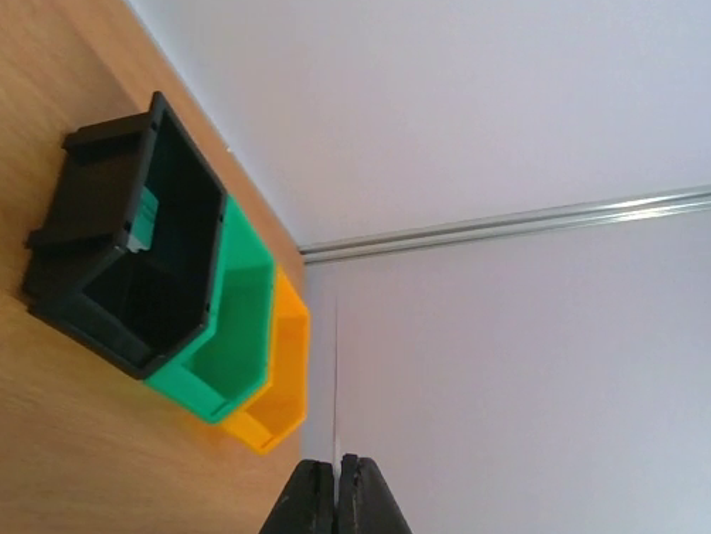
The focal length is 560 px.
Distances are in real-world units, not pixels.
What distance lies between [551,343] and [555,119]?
1.069 ft

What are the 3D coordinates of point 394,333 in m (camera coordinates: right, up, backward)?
(0.063, -0.109, -0.905)

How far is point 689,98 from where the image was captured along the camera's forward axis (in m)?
0.701

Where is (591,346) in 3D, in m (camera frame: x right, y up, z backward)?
(0.346, -0.117, -0.823)

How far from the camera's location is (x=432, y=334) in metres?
0.890

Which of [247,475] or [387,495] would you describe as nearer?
[387,495]

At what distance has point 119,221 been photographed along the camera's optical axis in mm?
342

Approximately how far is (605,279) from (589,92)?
30.8cm

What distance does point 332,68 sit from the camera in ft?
2.101

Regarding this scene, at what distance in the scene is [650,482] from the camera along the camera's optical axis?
28.33 inches

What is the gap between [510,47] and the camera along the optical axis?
62.1 cm

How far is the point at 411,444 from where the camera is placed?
815 mm

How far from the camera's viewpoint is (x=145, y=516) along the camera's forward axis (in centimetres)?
43.9

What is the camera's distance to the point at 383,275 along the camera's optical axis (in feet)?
3.155

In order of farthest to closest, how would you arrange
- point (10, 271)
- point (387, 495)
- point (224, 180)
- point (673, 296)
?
point (673, 296), point (224, 180), point (10, 271), point (387, 495)

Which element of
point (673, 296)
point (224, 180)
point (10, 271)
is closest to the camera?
point (10, 271)

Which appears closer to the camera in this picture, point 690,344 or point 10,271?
point 10,271

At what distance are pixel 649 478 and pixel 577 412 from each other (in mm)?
117

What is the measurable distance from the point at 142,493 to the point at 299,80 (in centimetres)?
47.1

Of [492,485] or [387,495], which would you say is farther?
[492,485]

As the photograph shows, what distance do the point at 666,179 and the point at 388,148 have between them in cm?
43.1

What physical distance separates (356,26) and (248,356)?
360 mm

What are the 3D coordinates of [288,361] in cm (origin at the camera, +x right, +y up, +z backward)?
(-8.1, -11.4, -66.1)
